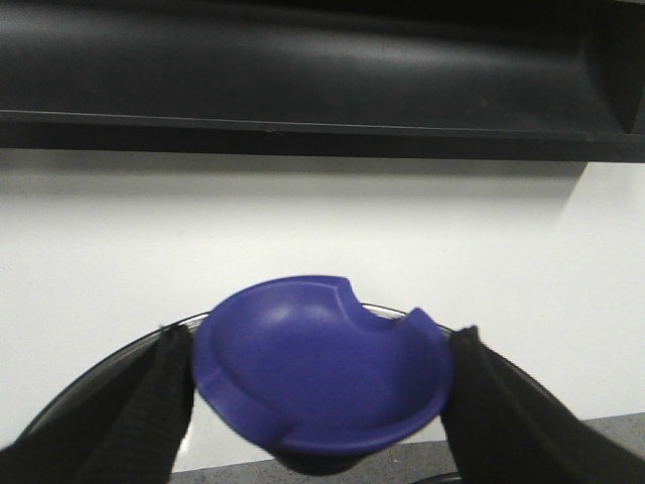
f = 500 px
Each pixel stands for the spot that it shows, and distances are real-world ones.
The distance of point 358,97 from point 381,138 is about 43 mm.
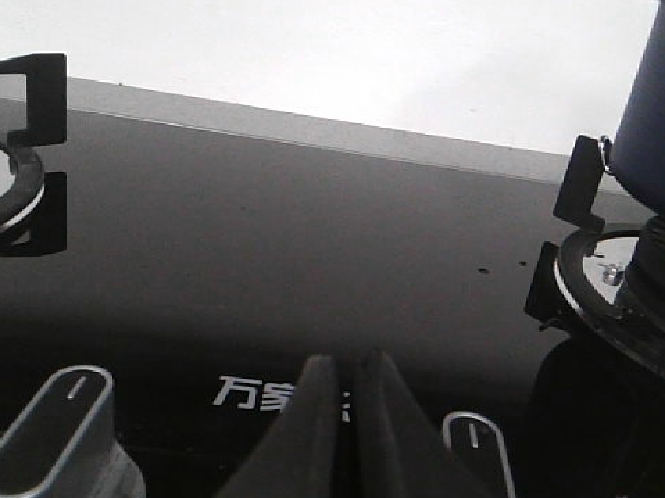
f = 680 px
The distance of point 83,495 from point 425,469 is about 102 mm.
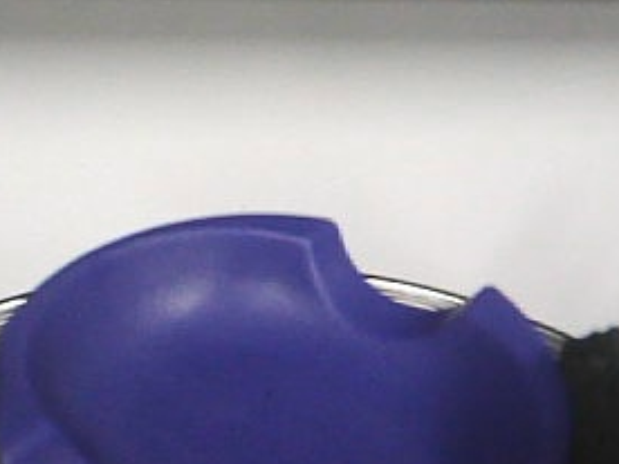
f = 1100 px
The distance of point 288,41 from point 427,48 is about 56 mm.
